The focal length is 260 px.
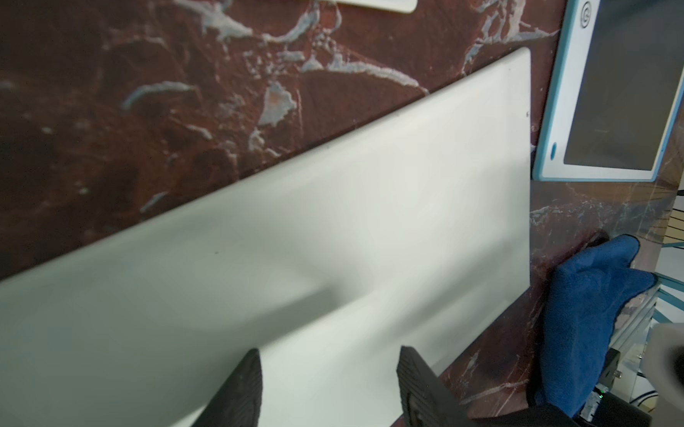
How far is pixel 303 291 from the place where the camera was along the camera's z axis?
10.2 centimetres

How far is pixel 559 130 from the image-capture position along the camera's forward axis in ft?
0.575

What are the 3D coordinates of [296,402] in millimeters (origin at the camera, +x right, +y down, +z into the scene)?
(-20, 77, 112)

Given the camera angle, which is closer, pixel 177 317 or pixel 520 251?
pixel 177 317

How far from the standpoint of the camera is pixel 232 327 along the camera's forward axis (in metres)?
0.090

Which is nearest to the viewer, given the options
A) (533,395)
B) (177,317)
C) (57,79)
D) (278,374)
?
(57,79)

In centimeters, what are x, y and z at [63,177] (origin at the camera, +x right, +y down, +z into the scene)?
(-6.9, -0.8, 6.1)

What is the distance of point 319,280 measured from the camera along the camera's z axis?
0.344ft

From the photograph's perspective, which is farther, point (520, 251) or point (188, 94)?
point (520, 251)

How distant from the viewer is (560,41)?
162 mm

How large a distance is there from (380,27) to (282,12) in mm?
39

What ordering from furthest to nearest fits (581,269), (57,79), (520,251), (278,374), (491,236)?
(581,269) → (520,251) → (491,236) → (278,374) → (57,79)

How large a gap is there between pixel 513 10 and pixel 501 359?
22.8 centimetres

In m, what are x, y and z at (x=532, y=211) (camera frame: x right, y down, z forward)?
(0.136, -0.001, 0.192)

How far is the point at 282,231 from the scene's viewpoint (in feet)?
0.303

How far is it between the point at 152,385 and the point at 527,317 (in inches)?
10.48

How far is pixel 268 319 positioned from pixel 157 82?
0.079 metres

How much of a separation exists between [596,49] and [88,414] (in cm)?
30.7

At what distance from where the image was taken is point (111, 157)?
6.5 centimetres

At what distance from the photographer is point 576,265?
0.775 feet

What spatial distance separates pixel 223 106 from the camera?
2.98 inches

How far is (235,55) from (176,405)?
10.7 cm

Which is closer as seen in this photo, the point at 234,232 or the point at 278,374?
the point at 234,232
